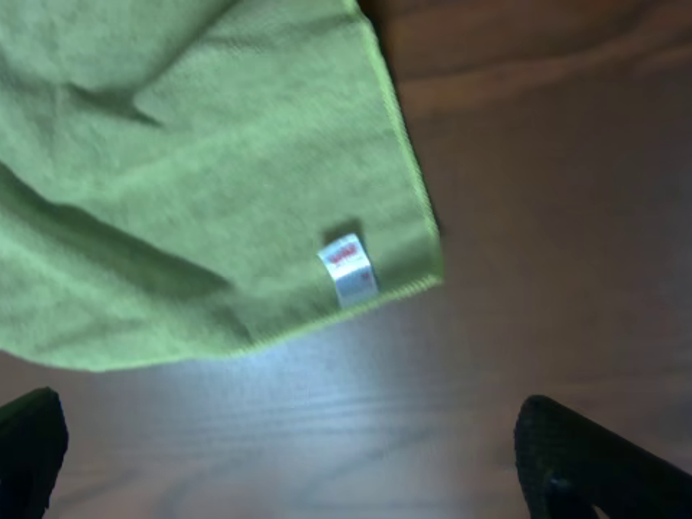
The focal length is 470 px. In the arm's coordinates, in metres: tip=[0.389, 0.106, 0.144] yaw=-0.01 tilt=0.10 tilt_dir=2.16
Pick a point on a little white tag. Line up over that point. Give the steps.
Little white tag: at (345, 260)
Spot straight below the gripper: (304, 224)
Gap right in the image ≈ 0.021 m
Gap up in the image ≈ -0.018 m
Image right, in the arm's axes = (cos(yaw), sin(yaw)) = (cos(-0.01), sin(-0.01)) = (1.000, -0.010)
Image up, in the arm's axes = (-sin(yaw), cos(yaw)) = (0.010, 1.000)
Move = gap right × image right + gap up × image up = 0.021 × (1.000, -0.010) + (-0.018) × (0.010, 1.000) = (0.021, -0.018) m
Target = tip + move = (0.389, 0.106) + (0.021, -0.018) = (0.410, 0.088) m
Distance to move = √(0.021² + (-0.018)²) = 0.028 m
Lined up before moving (within 0.02 m)? 0.028 ≥ 0.02, so no
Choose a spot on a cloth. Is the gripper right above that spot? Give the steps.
Cloth: at (108, 157)
Spot straight below the gripper: (304, 224)
Gap right in the image ≈ -0.097 m
Gap up in the image ≈ 0.032 m
Image right, in the arm's axes = (cos(yaw), sin(yaw)) = (cos(-0.01), sin(-0.01)) = (1.000, -0.010)
Image up, in the arm's axes = (-sin(yaw), cos(yaw)) = (0.010, 1.000)
Move = gap right × image right + gap up × image up = -0.097 × (1.000, -0.010) + 0.032 × (0.010, 1.000) = (-0.097, 0.033) m
Target = tip + move = (0.389, 0.106) + (-0.097, 0.033) = (0.292, 0.139) m
Distance to move = √((-0.097)² + 0.033²) = 0.102 m
Lined up (within 0.02 m)? 0.102 ≥ 0.02, so no
